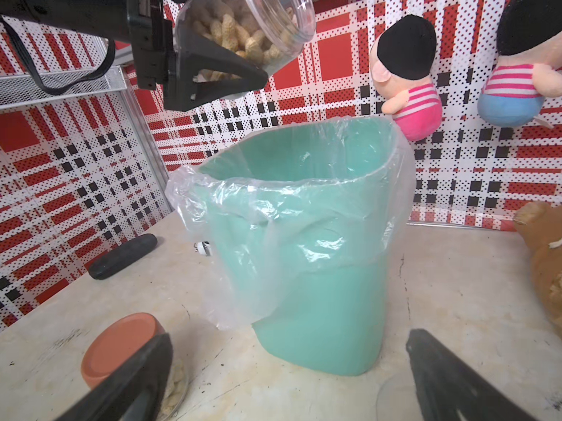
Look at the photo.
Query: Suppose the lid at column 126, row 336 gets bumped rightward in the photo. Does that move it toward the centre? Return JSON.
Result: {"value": "yes"}
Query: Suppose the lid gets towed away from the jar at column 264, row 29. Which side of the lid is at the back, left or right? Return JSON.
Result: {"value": "right"}
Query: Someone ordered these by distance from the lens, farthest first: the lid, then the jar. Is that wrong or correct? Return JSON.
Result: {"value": "correct"}
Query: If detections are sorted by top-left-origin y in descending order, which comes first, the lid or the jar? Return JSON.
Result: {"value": "the lid"}
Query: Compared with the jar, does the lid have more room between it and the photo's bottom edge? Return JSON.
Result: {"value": "no"}
